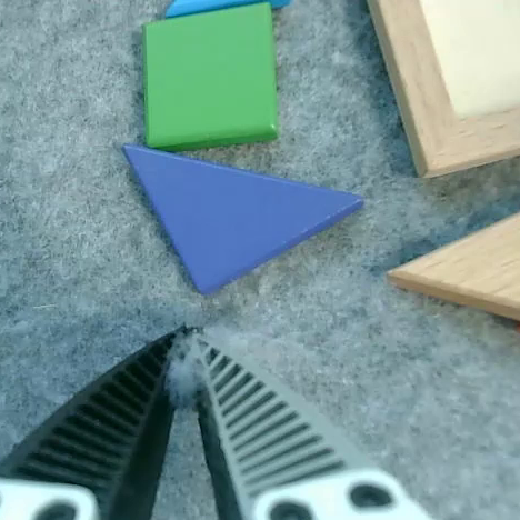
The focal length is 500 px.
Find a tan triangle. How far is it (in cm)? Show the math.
Pixel: (501, 268)
Opposite edges: (471, 234), (508, 317)
Apparent size = sqrt((508 - 471)^2 + (317 - 234)^2) = 91 px
Real size: about 2.0 cm
Distance = focal length * real size / apparent size = 500 * 2.0 / 91 = 11.0 cm
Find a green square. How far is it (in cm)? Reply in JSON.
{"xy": [211, 76], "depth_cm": 13.0}
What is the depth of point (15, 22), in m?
0.15
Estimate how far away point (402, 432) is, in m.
0.12
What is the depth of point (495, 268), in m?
0.11
